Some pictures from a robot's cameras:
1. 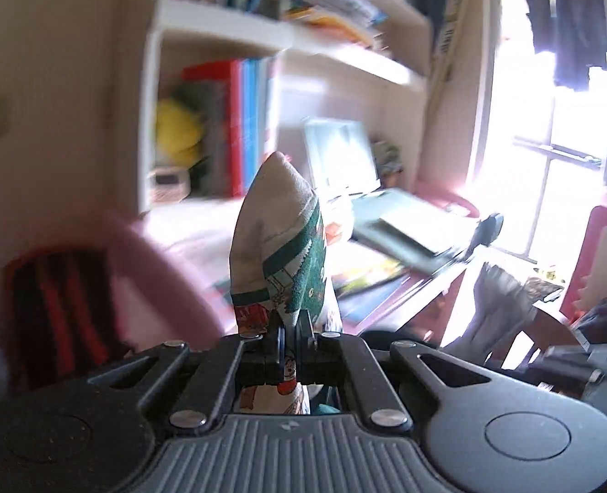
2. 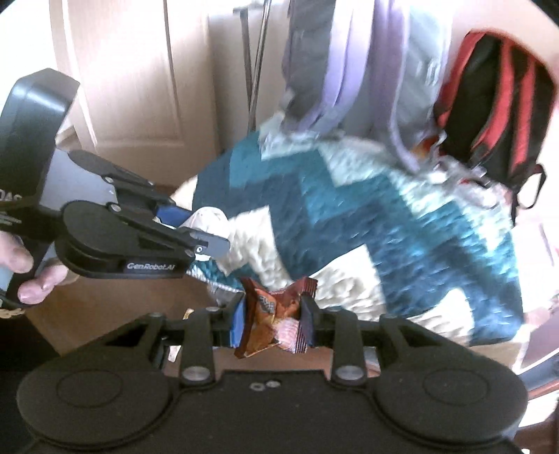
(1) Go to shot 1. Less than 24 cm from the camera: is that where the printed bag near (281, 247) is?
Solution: yes
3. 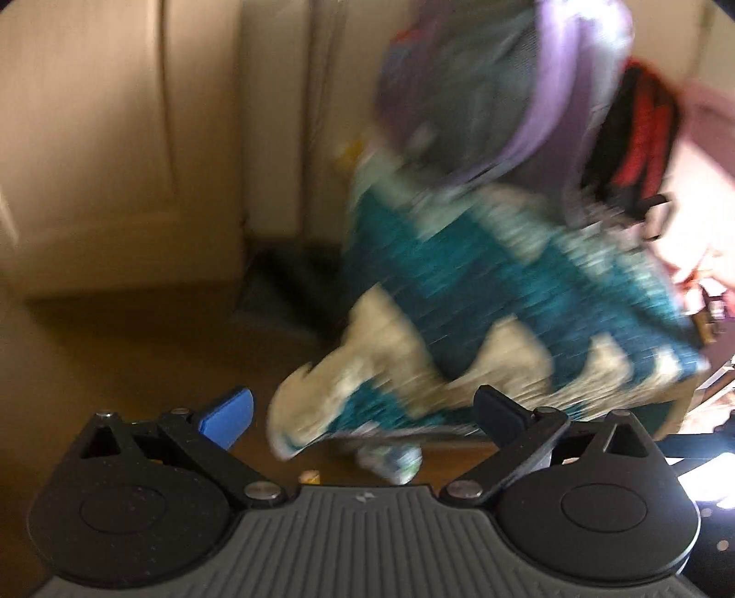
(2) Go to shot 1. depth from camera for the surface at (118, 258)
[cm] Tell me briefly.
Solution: It's roughly 67.2 cm from the lens.
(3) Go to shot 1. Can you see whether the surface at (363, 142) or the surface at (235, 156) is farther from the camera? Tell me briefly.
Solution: The surface at (363, 142) is the more distant one.
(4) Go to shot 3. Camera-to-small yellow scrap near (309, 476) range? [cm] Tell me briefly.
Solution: 55.8 cm or so.
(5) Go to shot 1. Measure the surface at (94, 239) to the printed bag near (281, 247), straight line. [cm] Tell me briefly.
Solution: About 71.8 cm, straight-line.
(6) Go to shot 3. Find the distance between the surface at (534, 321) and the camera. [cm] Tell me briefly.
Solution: Estimated at 35.0 cm.
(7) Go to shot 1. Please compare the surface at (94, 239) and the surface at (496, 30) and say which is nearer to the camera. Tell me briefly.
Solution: The surface at (94, 239) is closer to the camera.
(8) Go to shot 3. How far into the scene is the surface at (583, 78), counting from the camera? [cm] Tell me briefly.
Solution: The depth is 31.3 cm.
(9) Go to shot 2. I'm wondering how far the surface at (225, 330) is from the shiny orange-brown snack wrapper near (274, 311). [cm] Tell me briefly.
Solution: Estimated: 4.0 cm.
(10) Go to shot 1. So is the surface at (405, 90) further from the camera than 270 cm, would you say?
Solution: no
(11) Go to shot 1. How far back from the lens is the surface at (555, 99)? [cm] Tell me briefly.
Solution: 205.2 cm, roughly.
